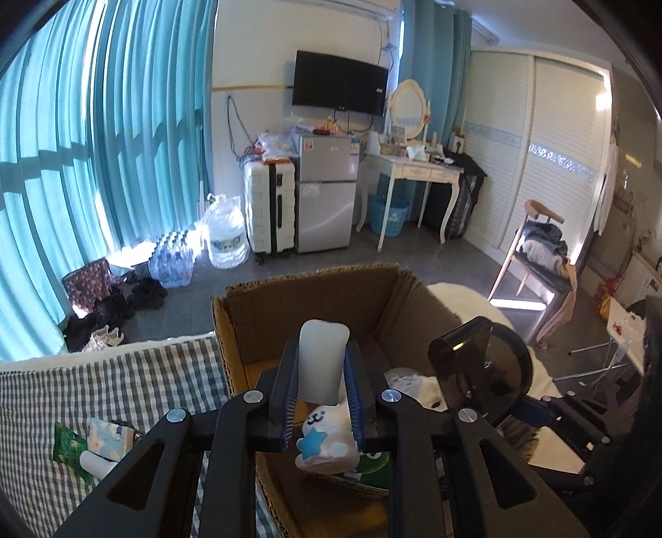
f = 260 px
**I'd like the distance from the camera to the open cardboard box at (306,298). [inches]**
11 inches.

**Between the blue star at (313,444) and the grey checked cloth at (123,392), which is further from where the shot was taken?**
The grey checked cloth.

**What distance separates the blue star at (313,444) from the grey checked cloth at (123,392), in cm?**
31 centimeters.

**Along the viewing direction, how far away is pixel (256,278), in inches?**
59 inches.

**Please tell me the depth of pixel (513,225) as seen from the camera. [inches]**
66 inches.

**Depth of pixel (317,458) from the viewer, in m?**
0.15 meters.

